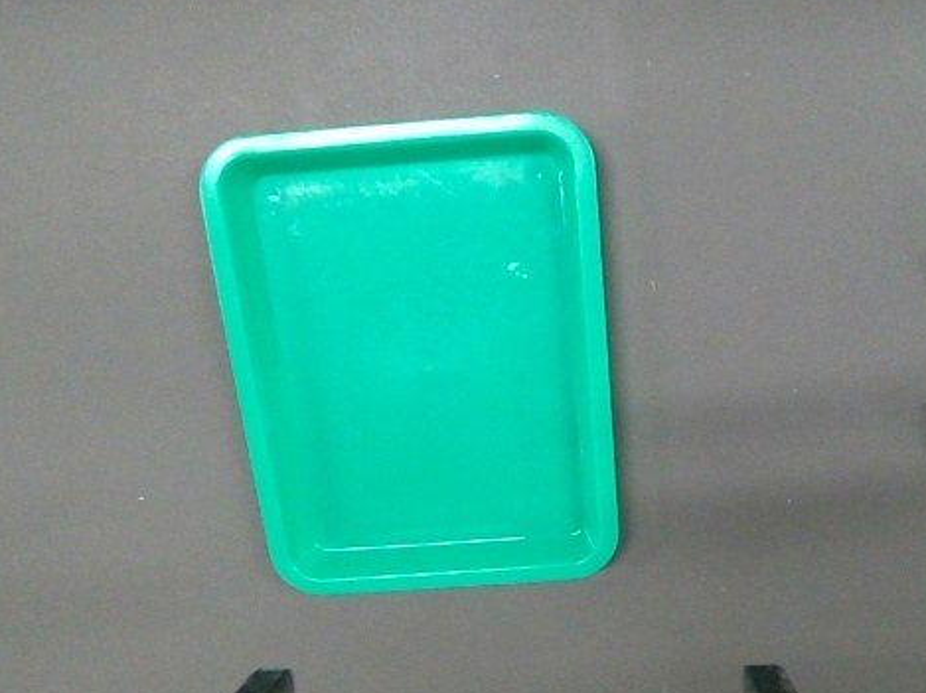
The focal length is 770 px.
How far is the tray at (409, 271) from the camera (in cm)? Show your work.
Real span ≈ 33.1 cm
Opposite edges: (393, 124), (432, 586)
Apparent span = √((432 − 393)² + (586 − 124)²) = 464 px
Depth = focal length × real span / apparent span = 770 × 33.1 / 464 = 54.9 cm
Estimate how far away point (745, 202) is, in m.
0.533
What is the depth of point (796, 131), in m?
0.520
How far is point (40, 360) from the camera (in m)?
0.565
